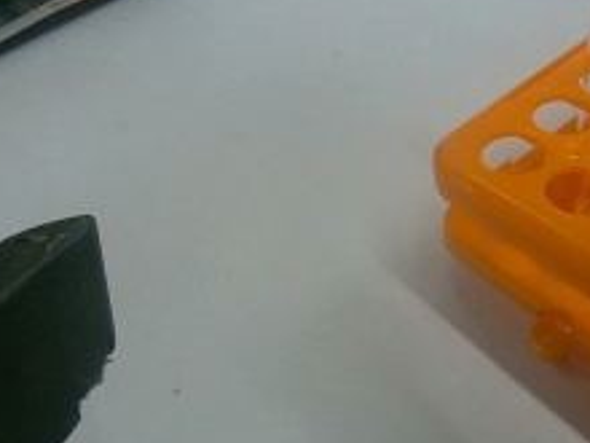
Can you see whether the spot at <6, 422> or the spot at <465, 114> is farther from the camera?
spot at <465, 114>
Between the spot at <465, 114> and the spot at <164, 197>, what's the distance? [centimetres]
13.5
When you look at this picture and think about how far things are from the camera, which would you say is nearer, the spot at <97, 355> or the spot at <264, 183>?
spot at <97, 355>
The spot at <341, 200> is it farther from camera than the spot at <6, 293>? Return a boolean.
true
